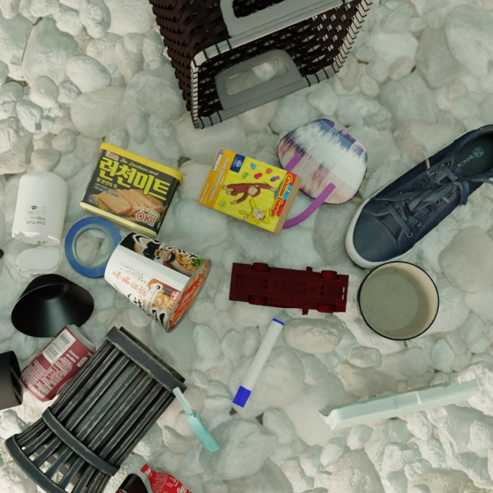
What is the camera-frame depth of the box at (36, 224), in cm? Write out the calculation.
Opposite edges: (43, 171), (33, 276)
True span across the view ≈ 15.9 cm
Span in the image = √((43 − 33)² + (276 − 171)²) = 105 px
Focal length ≈ 690 px
Depth = focal length × true span / span in the image = 690 × 15.9 / 105 = 104.5 cm
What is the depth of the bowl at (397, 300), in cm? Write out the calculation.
Opposite edges: (356, 300), (439, 300)
True span across the view ≈ 12.4 cm
Span in the image = 439 − 356 = 83 px
Depth = focal length × true span / span in the image = 690 × 12.4 / 83 = 103.1 cm
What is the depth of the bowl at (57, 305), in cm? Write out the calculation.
Opposite edges: (13, 306), (94, 306)
True span across the view ≈ 12.1 cm
Span in the image = 94 − 13 = 81 px
Depth = focal length × true span / span in the image = 690 × 12.1 / 81 = 103.1 cm
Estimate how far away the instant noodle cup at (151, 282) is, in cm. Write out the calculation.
Opposite edges: (114, 249), (195, 300)
True span across the view ≈ 14.1 cm
Span in the image = √((195 − 114)² + (300 − 249)²) = 96 px
Depth = focal length × true span / span in the image = 690 × 14.1 / 96 = 101.3 cm
